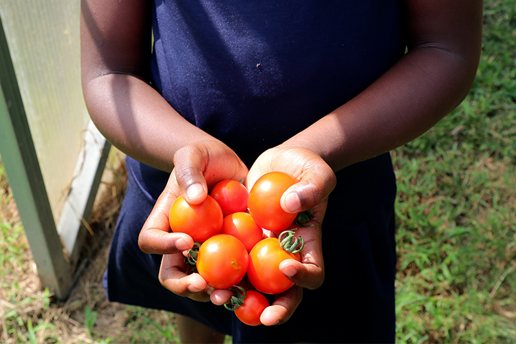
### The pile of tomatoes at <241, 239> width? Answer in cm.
11.2 cm

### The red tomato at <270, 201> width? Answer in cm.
4.4 cm

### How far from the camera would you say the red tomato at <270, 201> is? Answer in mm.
549 mm

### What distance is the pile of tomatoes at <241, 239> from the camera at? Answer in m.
0.582 m

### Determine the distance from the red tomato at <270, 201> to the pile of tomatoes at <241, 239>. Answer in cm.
5.1 cm

